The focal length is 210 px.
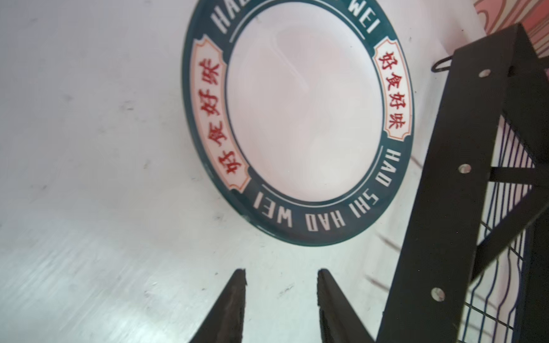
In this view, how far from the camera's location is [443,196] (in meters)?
0.173

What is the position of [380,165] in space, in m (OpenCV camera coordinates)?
(0.099, -0.006, 0.192)

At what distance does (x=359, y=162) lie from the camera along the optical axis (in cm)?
19.7

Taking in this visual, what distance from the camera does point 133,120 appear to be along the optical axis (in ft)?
0.409

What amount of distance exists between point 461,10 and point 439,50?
0.091 metres

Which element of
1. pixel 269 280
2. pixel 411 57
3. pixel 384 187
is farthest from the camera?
pixel 411 57

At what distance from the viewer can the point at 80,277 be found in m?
0.117

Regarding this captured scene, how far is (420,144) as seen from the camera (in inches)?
9.27

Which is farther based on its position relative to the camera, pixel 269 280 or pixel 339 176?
pixel 339 176

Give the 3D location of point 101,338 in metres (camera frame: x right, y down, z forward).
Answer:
(-0.093, 0.084, 0.121)

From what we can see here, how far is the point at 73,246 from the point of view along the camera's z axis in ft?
0.379

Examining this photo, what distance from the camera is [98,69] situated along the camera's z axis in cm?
11.8

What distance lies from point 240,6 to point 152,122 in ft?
0.301

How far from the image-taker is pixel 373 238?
204 millimetres

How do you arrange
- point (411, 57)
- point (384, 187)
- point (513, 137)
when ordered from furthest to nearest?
point (513, 137) → point (411, 57) → point (384, 187)

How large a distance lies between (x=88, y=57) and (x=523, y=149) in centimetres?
51.7

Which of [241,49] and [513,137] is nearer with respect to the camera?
[241,49]

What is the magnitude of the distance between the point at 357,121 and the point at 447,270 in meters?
0.129

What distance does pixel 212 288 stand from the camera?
5.69 inches

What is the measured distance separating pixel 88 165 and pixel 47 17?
2.87 inches

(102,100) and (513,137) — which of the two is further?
(513,137)

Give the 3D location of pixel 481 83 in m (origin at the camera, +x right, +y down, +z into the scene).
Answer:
(0.193, -0.077, 0.185)

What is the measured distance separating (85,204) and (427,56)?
34.5 cm
